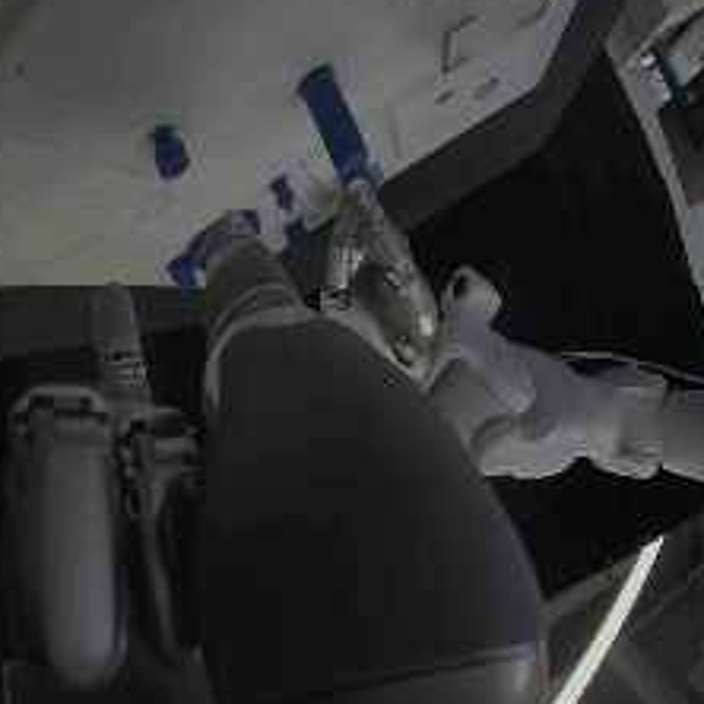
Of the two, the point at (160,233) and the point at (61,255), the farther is the point at (160,233).
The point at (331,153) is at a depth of 0.178m.
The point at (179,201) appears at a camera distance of 0.236m.
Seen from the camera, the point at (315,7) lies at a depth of 0.138m.
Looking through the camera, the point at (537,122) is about 0.544m away.
